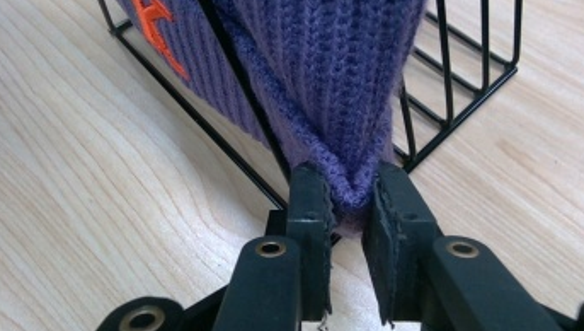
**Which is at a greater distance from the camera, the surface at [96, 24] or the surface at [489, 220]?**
surface at [96, 24]

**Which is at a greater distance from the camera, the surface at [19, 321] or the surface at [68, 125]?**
surface at [68, 125]

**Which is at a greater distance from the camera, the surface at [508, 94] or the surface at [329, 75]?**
surface at [508, 94]

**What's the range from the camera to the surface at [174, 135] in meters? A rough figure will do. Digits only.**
0.20

